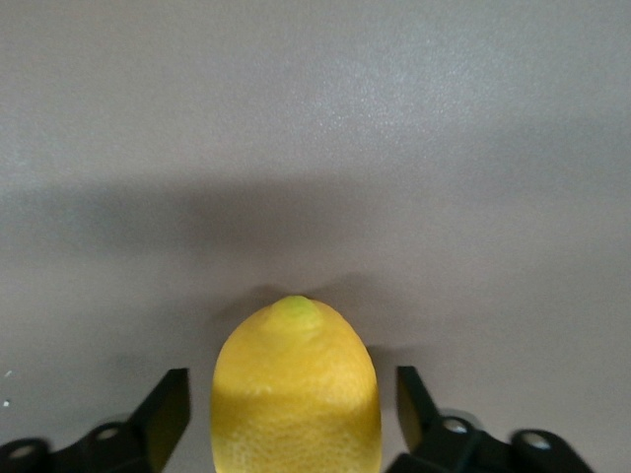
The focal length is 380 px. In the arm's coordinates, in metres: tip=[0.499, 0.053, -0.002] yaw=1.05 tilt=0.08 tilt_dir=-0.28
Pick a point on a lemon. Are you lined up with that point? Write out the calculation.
Lemon: at (294, 396)
Spot straight below the gripper: (292, 376)
Offset right in the picture ≈ 0.003 m
Offset up in the picture ≈ 0.019 m, after correcting for the viewing angle (in raw pixels, the point is below the landing spot)
Picture right, in the arm's axes = (cos(yaw), sin(yaw)) = (cos(1.05), sin(1.05)) = (0.498, 0.867)
Picture up, in the arm's axes = (-sin(yaw), cos(yaw)) = (-0.867, 0.498)
Move = offset right × picture right + offset up × picture up = 0.003 × (0.498, 0.867) + 0.019 × (-0.867, 0.498) = (-0.015, 0.012) m
New position = tip + move = (0.499, 0.053) + (-0.015, 0.012) = (0.484, 0.065) m
Distance to move = √((-0.015)² + 0.012²) = 0.019 m
Lined up (within 0.02 m)? 0.019 < 0.02, so yes
